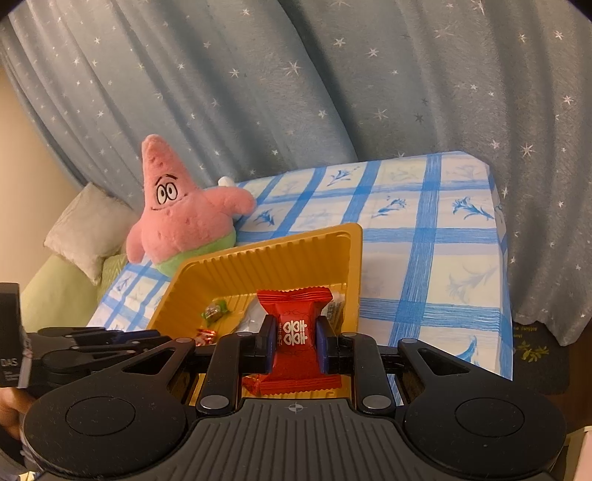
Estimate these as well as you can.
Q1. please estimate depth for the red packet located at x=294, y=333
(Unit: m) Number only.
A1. 0.129

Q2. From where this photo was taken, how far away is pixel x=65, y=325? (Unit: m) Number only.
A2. 1.004

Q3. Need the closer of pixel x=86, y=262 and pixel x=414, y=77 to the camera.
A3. pixel x=414, y=77

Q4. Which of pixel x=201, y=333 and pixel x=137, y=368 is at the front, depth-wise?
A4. pixel x=137, y=368

